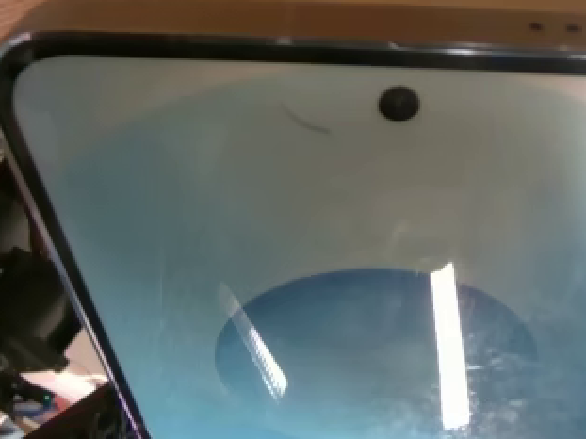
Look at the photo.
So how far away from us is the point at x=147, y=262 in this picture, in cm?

approximately 6.9 cm

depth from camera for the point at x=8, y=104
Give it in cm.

approximately 5.7 cm

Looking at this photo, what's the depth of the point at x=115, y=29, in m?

approximately 0.053 m

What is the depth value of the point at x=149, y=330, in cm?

approximately 7.6 cm

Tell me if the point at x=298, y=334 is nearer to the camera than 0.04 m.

no

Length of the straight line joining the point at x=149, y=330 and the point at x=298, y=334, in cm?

approximately 1.8 cm

